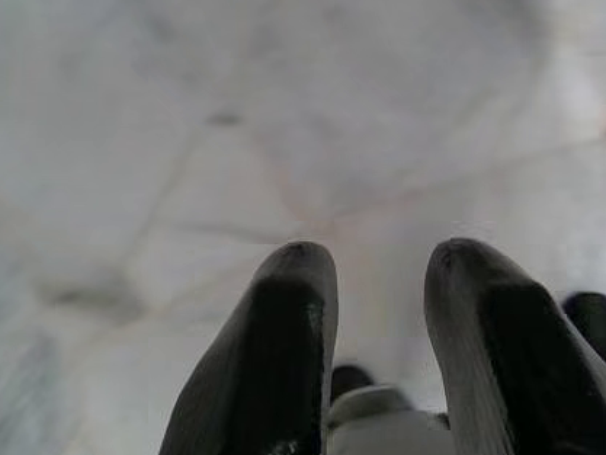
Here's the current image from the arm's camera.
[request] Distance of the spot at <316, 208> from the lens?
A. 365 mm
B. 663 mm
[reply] B
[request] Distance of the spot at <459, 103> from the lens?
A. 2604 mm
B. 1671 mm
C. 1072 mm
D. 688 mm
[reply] D
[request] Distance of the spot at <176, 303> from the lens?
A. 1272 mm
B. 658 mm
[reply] B
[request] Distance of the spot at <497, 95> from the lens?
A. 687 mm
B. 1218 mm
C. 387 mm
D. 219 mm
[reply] A
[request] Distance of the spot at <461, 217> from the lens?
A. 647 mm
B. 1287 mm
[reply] A
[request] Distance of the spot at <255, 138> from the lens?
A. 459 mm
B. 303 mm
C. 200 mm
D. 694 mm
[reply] D
